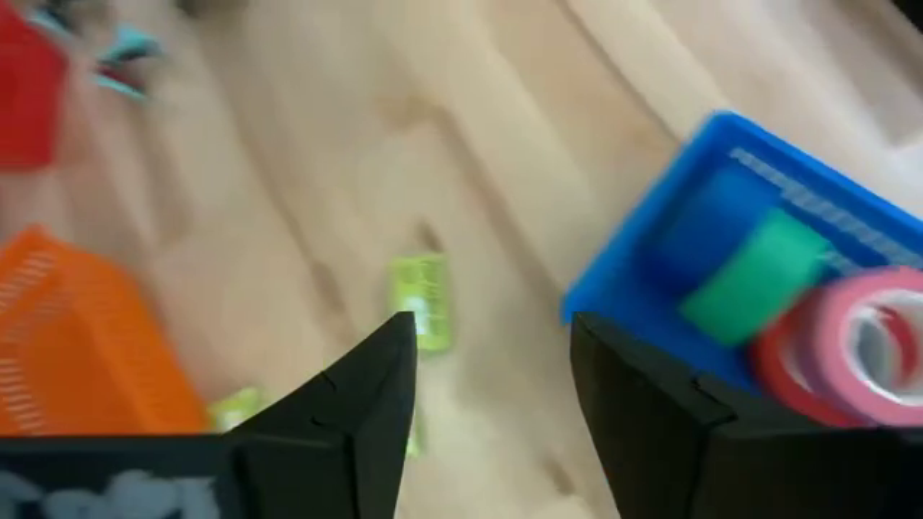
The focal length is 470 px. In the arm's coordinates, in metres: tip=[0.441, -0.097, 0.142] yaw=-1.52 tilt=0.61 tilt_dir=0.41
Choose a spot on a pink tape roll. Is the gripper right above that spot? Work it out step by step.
Pink tape roll: pixel (889, 287)
Where the gripper would land: (545, 350)
Offset right in the image ≈ 0.136 m
Offset up in the image ≈ 0.023 m
Image right, in the arm's axes = (cos(yaw), sin(yaw)) = (cos(-1.52), sin(-1.52)) = (0.051, -0.999)
Image up, in the arm's axes = (-sin(yaw), cos(yaw)) = (0.999, 0.051)
Move = offset right × image right + offset up × image up = 0.136 × (0.051, -0.999) + 0.023 × (0.999, 0.051) = (0.030, -0.135) m
New position = tip + move = (0.441, -0.097) + (0.030, -0.135) = (0.471, -0.232) m
Distance to move = √(0.030² + (-0.135)²) = 0.138 m
Lined up (within 0.02 m)? 0.138 ≥ 0.02, so no
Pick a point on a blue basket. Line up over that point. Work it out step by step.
Blue basket: pixel (873, 232)
Where the gripper would land: (545, 350)
Offset right in the image ≈ 0.139 m
Offset up in the image ≈ 0.048 m
Image right, in the arm's axes = (cos(yaw), sin(yaw)) = (cos(-1.52), sin(-1.52)) = (0.051, -0.999)
Image up, in the arm's axes = (-sin(yaw), cos(yaw)) = (0.999, 0.051)
Move = offset right × image right + offset up × image up = 0.139 × (0.051, -0.999) + 0.048 × (0.999, 0.051) = (0.055, -0.136) m
New position = tip + move = (0.441, -0.097) + (0.055, -0.136) = (0.496, -0.233) m
Distance to move = √(0.055² + (-0.136)²) = 0.147 m
Lined up before moving (within 0.02 m)? 0.147 ≥ 0.02, so no
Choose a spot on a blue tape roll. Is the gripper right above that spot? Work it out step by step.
Blue tape roll: pixel (707, 228)
Where the gripper would land: (545, 350)
Offset right in the image ≈ 0.070 m
Offset up in the image ≈ 0.048 m
Image right, in the arm's axes = (cos(yaw), sin(yaw)) = (cos(-1.52), sin(-1.52)) = (0.051, -0.999)
Image up, in the arm's axes = (-sin(yaw), cos(yaw)) = (0.999, 0.051)
Move = offset right × image right + offset up × image up = 0.070 × (0.051, -0.999) + 0.048 × (0.999, 0.051) = (0.052, -0.067) m
New position = tip + move = (0.441, -0.097) + (0.052, -0.067) = (0.493, -0.164) m
Distance to move = √(0.052² + (-0.067)²) = 0.085 m
Lined up (within 0.02 m)? 0.085 ≥ 0.02, so no
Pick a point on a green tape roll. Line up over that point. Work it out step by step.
Green tape roll: pixel (773, 267)
Where the gripper would land: (545, 350)
Offset right in the image ≈ 0.092 m
Offset up in the image ≈ 0.030 m
Image right, in the arm's axes = (cos(yaw), sin(yaw)) = (cos(-1.52), sin(-1.52)) = (0.051, -0.999)
Image up, in the arm's axes = (-sin(yaw), cos(yaw)) = (0.999, 0.051)
Move = offset right × image right + offset up × image up = 0.092 × (0.051, -0.999) + 0.030 × (0.999, 0.051) = (0.035, -0.090) m
New position = tip + move = (0.441, -0.097) + (0.035, -0.090) = (0.476, -0.187) m
Distance to move = √(0.035² + (-0.090)²) = 0.097 m
Lined up before moving (within 0.02 m)? 0.097 ≥ 0.02, so no
